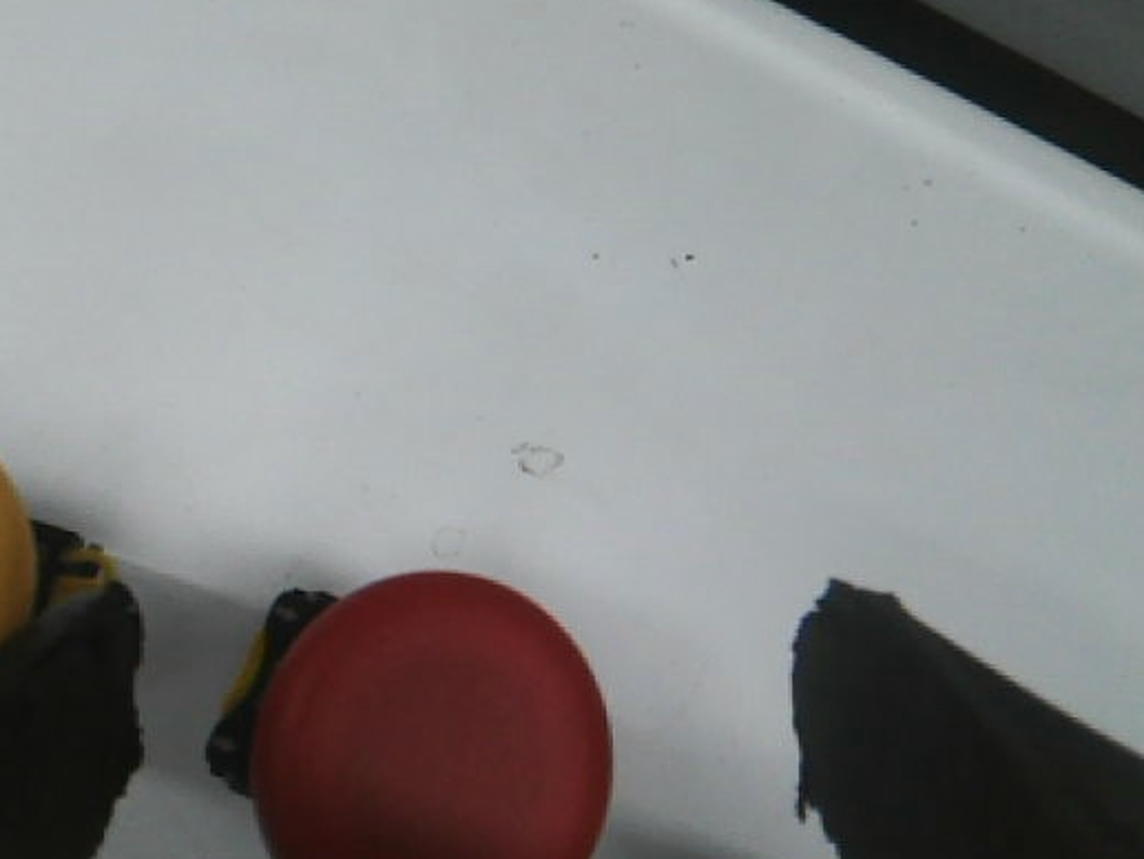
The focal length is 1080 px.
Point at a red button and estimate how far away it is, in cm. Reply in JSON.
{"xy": [434, 767], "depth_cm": 11.4}
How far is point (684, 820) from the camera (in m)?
0.196
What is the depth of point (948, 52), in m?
0.246
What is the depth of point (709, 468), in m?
0.212
